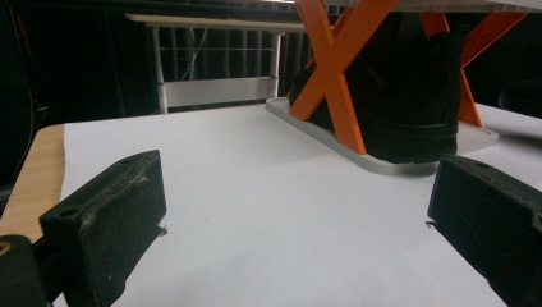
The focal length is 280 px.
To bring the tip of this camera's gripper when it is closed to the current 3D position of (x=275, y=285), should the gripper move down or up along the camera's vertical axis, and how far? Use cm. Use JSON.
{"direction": "down", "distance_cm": 6.6}

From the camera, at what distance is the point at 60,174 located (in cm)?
27.9

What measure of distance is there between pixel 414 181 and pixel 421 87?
0.296 ft

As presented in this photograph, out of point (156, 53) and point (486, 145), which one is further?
point (156, 53)

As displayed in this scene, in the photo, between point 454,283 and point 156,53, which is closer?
point 454,283

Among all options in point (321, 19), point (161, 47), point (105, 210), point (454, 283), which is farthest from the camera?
point (161, 47)

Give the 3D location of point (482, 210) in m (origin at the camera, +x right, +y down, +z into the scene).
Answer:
(0.055, 0.015, 0.071)

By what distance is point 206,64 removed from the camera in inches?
79.86

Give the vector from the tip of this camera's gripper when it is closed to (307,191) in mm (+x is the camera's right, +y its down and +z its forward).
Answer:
(22, 25, 130)

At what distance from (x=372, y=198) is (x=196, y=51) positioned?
1.975 metres

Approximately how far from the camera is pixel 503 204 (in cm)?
6.6

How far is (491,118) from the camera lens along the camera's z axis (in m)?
0.496

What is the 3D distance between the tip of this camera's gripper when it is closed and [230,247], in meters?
0.092

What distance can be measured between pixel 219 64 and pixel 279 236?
6.703ft

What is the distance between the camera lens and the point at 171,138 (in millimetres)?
331

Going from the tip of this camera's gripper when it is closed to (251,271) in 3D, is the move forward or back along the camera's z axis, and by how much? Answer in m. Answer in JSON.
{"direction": "forward", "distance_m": 0.049}

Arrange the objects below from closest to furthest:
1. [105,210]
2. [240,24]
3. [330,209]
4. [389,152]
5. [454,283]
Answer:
[105,210] < [454,283] < [330,209] < [389,152] < [240,24]

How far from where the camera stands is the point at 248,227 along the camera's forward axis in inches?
7.79

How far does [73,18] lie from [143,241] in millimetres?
1795

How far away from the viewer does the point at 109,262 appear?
2.59 inches

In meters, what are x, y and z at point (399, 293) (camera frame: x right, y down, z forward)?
(0.072, 0.078, 0.154)

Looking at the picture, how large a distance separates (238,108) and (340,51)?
21.1 centimetres

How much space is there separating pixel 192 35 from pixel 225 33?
0.779 ft

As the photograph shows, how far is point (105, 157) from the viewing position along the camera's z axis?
28.0 centimetres

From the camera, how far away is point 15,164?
111.7 centimetres

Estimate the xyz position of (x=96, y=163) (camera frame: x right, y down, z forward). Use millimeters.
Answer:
(-171, 9, 270)
